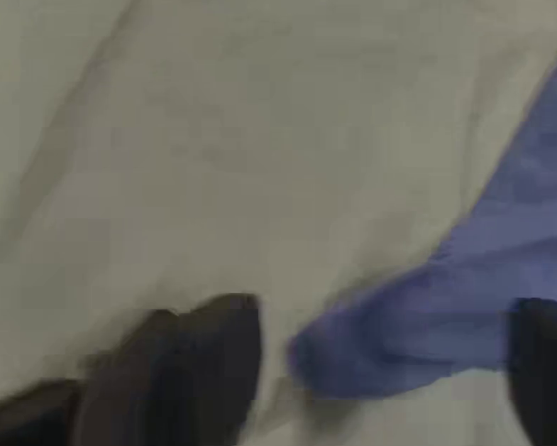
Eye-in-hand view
Please estimate how far the spot at 431,203 lies from the spot at 186,136. Answer in mm. 109 millimeters
Please estimate how far the spot at 172,128 lies from the spot at 72,107. Answer in mm. 54 millimeters
Please estimate how far the spot at 354,127 lies from the spot at 442,332. Answer in mm. 94 millimeters
